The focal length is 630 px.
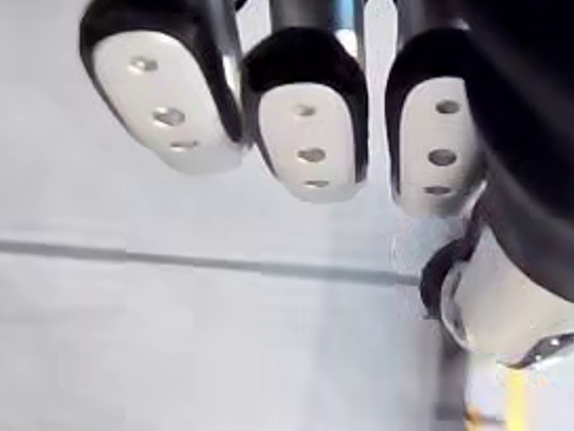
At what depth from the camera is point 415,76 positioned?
0.10 meters

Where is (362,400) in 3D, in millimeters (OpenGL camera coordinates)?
(71, -172, -584)

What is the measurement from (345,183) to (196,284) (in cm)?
50.4

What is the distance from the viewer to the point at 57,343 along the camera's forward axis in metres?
0.61

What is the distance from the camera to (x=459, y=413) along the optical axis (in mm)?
550

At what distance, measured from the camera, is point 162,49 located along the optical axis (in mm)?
102

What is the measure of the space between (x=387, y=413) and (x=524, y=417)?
0.13 meters

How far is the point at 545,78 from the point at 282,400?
563 mm

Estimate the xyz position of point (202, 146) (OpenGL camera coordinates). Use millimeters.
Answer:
(-15, 13, -127)

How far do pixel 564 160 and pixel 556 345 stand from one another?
6.5 cm

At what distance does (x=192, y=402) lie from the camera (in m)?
0.59

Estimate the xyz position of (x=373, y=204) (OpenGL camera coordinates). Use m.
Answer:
(0.090, 0.009, -0.655)

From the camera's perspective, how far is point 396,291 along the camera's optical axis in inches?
24.43

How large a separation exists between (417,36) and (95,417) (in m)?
0.56

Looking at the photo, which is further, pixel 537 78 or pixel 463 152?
pixel 463 152

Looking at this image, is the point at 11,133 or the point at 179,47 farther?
the point at 11,133

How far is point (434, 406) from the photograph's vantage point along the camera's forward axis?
1.899ft

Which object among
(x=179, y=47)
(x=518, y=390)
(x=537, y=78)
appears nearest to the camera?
(x=537, y=78)

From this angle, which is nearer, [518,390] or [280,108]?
[280,108]

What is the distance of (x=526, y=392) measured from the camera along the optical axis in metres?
0.58

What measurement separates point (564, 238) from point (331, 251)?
0.57 meters

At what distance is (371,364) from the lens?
1.954 ft

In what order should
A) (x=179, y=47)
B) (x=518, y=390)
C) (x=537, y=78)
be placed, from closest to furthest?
(x=537, y=78) → (x=179, y=47) → (x=518, y=390)
